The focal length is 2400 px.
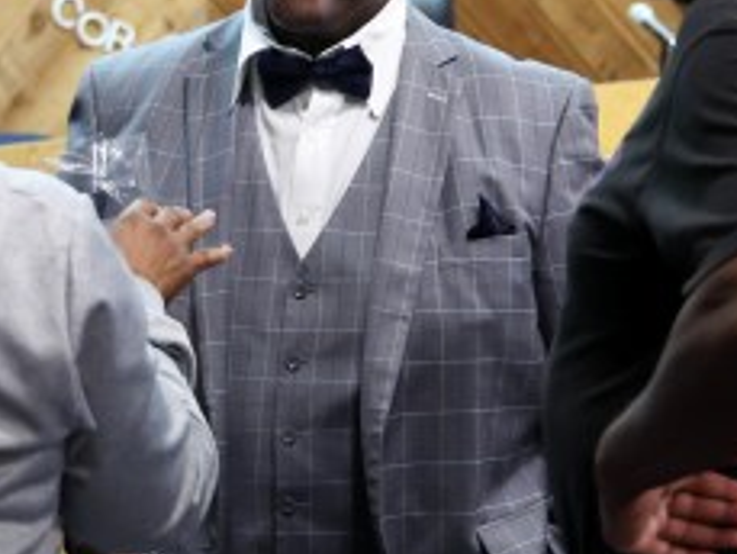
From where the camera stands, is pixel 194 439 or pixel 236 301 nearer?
pixel 194 439

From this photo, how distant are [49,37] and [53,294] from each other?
18.3ft

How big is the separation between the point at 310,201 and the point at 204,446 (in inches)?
25.4

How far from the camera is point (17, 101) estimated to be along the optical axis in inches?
278

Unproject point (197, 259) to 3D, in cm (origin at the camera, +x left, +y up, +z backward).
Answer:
(14, 1, -194)

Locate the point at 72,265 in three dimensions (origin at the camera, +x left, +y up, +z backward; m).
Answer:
(0.20, 0.01, -1.64)

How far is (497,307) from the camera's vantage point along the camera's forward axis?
2366 mm

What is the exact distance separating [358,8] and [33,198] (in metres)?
0.87

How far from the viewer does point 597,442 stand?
1824 millimetres

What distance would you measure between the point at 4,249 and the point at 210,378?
75cm

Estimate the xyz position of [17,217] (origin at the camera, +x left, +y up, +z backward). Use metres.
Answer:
(0.24, 0.04, -1.63)

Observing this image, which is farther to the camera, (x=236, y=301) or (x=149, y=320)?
(x=236, y=301)

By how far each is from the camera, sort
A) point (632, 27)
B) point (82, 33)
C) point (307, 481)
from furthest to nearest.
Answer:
point (632, 27)
point (82, 33)
point (307, 481)

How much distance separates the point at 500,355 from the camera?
2361 mm

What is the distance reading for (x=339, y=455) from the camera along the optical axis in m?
2.32

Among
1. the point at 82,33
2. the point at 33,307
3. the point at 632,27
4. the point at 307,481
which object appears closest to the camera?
the point at 33,307

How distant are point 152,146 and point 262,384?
29 centimetres

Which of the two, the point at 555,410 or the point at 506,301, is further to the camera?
the point at 506,301

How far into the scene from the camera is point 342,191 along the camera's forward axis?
240 centimetres

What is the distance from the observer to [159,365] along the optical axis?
1.79 meters

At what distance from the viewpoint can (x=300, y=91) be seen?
8.05 feet

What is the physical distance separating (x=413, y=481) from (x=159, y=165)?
0.42m

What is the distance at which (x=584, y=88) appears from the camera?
8.11 feet
